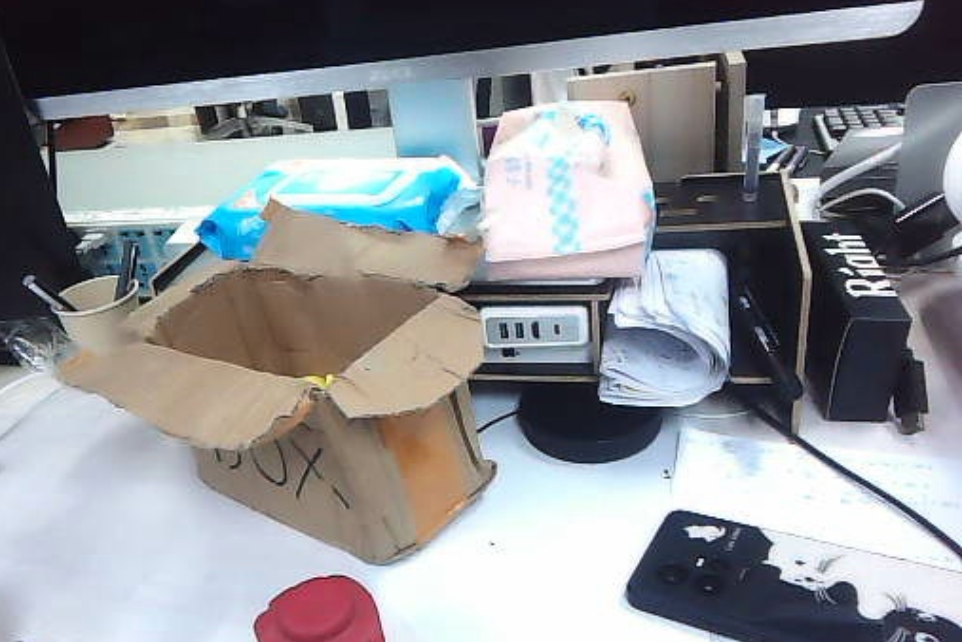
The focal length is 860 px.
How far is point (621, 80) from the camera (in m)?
0.716
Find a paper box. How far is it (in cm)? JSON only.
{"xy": [310, 318], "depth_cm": 62.2}
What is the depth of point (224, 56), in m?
0.652
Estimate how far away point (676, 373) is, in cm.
56.5
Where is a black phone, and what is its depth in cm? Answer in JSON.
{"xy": [833, 606], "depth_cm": 43.5}
